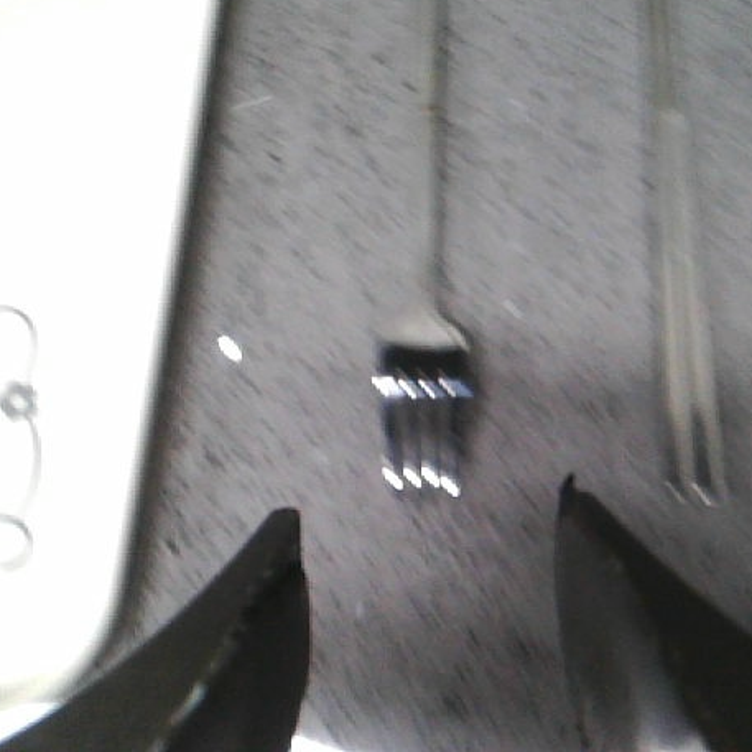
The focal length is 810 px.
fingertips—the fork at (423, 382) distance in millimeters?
109 mm
